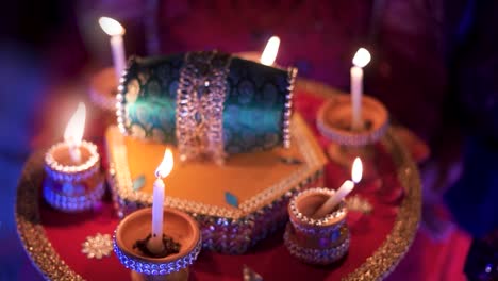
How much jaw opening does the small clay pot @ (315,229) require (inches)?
2.0

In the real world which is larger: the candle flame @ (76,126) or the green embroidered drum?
green embroidered drum

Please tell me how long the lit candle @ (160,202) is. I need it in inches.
3.1

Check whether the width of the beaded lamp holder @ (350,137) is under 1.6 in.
Nope.

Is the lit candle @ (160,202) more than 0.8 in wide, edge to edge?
Nope.

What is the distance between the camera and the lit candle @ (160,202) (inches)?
28.1

